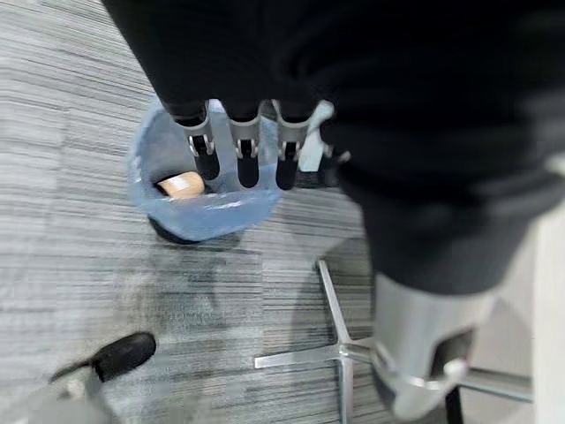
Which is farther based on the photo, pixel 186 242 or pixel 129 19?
pixel 186 242

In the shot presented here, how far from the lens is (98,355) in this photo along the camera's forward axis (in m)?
0.515

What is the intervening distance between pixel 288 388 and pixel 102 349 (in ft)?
1.297

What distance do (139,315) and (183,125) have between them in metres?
0.534

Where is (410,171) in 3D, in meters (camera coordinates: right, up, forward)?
(0.027, 0.013, 0.062)

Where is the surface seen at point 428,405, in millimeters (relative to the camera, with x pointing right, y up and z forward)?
(57, -73, 113)

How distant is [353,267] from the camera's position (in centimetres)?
80.2

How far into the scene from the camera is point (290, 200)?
0.748 m

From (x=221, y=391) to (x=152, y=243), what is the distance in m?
0.349

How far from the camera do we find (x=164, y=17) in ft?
0.221

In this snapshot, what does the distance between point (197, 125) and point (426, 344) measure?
0.140m

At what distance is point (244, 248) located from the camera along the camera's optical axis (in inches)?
26.17

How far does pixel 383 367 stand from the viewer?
106mm

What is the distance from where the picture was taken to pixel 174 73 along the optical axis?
0.086 m

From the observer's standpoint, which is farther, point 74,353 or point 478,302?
point 74,353

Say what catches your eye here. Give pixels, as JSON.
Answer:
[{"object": "tan scrap", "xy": [180, 185]}]

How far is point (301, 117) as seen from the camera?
13.2 centimetres

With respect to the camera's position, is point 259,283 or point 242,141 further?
point 259,283
